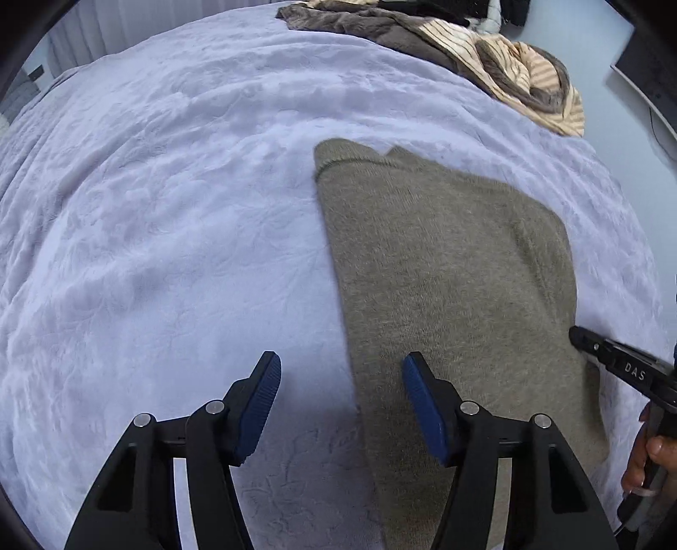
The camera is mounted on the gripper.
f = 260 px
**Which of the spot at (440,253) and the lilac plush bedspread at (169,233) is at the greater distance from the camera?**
the lilac plush bedspread at (169,233)

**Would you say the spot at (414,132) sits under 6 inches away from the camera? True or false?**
false

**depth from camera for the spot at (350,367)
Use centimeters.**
15.8 centimeters

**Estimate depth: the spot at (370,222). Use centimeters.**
15.6 centimeters

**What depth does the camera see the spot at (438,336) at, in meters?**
0.132 meters

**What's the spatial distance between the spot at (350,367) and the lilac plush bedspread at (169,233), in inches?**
6.8 inches

